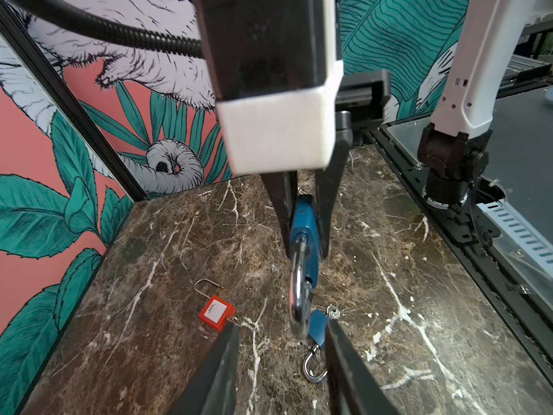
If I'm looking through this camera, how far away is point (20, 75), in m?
0.493 m
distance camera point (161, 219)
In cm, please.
61.9 cm
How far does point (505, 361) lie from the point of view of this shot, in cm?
27.5 cm
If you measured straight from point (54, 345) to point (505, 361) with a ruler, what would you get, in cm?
70.7 cm
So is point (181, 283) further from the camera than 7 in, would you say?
yep
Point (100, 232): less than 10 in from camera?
nope
